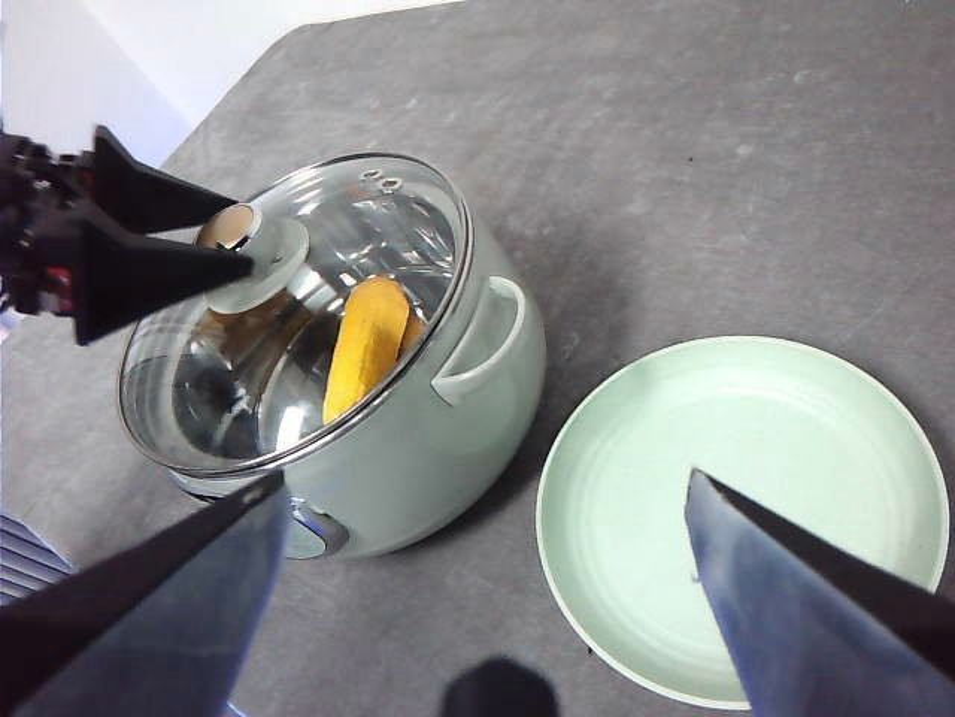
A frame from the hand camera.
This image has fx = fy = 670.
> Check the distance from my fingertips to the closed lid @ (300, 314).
about 41.8 centimetres
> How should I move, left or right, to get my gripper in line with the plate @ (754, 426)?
right
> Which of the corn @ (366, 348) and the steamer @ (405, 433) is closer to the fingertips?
the steamer
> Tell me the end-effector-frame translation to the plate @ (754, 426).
15.0 centimetres right / 10.3 centimetres down / 22.6 centimetres forward
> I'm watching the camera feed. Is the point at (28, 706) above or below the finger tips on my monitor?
below
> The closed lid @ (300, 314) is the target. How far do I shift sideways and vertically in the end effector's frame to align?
14.5 centimetres left / 8.6 centimetres down
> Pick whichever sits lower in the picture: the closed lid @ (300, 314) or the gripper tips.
the gripper tips
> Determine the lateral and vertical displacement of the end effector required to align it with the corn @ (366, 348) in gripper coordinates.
8.0 centimetres left / 8.3 centimetres down
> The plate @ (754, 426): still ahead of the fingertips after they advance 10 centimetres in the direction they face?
yes
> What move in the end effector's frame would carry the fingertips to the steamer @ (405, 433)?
4.3 centimetres left / 9.2 centimetres down / 19.7 centimetres forward
